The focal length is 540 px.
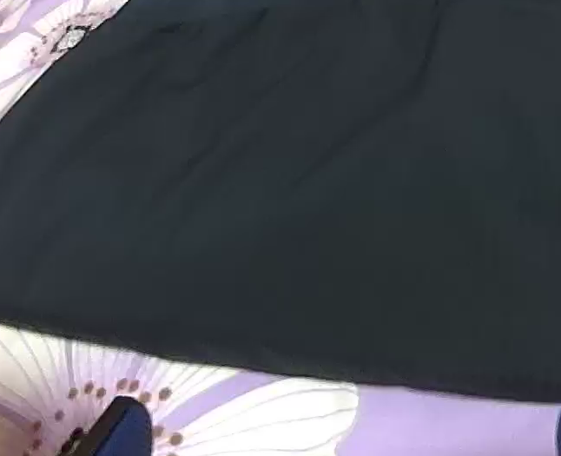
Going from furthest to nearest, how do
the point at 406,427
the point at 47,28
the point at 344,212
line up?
the point at 47,28 > the point at 344,212 > the point at 406,427

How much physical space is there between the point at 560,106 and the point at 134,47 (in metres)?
0.31

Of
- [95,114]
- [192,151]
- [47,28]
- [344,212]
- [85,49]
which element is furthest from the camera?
[47,28]

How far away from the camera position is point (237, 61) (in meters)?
0.34

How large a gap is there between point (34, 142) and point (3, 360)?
166 mm

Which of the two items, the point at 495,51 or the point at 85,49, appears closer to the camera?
the point at 495,51

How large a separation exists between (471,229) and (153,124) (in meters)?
0.22

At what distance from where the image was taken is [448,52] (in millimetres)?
277

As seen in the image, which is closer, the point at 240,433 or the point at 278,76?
the point at 240,433

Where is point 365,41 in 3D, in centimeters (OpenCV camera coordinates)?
(5.0, -11.5, 31.2)

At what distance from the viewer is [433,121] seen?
24.4 cm

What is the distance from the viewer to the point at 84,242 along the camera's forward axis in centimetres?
29.5

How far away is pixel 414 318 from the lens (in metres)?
0.20

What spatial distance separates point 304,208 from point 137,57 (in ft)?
0.73

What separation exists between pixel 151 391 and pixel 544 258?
0.18 m

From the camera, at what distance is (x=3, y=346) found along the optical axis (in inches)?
11.00

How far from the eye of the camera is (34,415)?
24.4cm

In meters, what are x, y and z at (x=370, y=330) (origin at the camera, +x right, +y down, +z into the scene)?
(0.035, 0.041, 0.208)

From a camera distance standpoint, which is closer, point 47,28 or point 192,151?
point 192,151

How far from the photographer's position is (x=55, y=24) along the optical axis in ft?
1.83

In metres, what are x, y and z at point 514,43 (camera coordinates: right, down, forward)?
(0.127, -0.105, 0.265)

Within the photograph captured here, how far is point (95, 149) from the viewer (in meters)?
0.34

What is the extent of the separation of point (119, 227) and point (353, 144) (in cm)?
13.8
